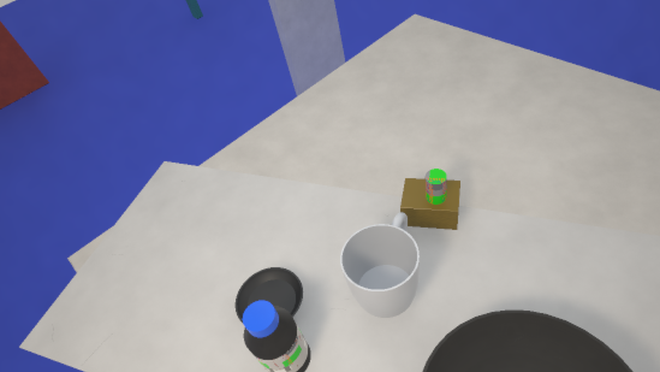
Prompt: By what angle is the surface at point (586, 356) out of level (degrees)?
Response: 59

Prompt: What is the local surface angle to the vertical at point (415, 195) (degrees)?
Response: 90

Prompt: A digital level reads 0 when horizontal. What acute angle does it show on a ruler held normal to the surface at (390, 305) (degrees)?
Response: 5

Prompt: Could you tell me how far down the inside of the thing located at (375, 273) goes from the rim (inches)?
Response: 3

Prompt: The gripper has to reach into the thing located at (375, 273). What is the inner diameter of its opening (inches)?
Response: 3

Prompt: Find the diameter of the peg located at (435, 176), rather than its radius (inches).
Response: 1

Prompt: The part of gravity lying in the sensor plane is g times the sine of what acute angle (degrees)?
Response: 43

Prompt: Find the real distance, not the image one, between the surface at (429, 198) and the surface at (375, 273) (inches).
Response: 4

